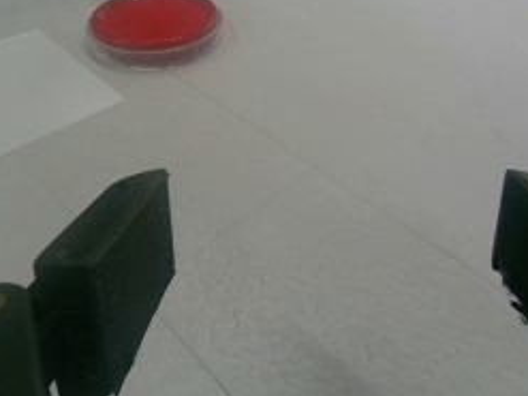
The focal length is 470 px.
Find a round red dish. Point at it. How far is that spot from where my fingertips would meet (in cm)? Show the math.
Where the fingertips would meet: at (328, 208), depth ≈ 11.2 cm
Round red dish: at (152, 26), depth ≈ 27.3 cm
Forward = object depth - fingertip depth = 27.3 - 11.2 = 16.1 cm
Right of the fingertips ≈ -9.1 cm
Down from the fingertips ≈ -9.5 cm
Straight-line distance = √(forward² + right² + down²) = √(16.1² + (-9.1)² + (-9.5)²) = 20.8 cm
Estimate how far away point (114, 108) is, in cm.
23.6
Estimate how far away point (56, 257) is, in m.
0.066
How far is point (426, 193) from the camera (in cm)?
19.9
